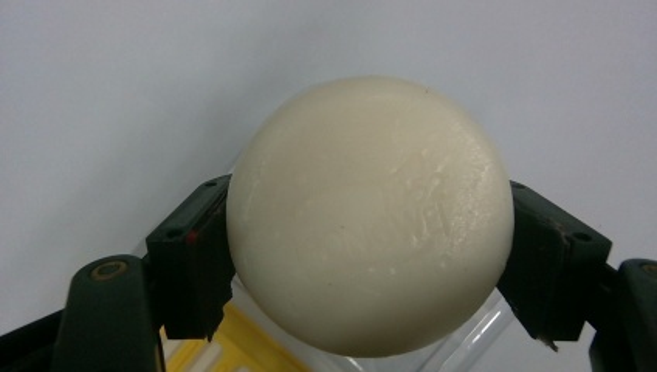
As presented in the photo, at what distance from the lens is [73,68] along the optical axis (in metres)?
0.170

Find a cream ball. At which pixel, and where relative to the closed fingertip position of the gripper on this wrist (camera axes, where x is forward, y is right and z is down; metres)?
[369,225], offset (-0.046, -0.001, 0.000)

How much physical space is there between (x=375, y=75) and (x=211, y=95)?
0.082m

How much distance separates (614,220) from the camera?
157 mm

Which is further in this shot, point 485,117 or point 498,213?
point 485,117

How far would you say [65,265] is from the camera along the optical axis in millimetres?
168

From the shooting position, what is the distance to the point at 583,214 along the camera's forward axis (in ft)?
0.519

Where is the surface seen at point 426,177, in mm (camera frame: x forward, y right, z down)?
(68, 20, -2)

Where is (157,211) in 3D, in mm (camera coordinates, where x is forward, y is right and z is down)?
(167, -85, 13)

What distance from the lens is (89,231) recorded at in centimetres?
16.8

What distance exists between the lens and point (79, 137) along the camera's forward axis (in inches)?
6.67

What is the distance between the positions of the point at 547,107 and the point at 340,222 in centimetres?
14.5

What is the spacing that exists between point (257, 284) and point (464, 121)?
0.185 ft

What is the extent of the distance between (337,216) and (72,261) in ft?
0.552

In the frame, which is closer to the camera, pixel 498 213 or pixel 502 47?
pixel 498 213

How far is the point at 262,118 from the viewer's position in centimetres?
16.6

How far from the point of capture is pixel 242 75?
0.166 m
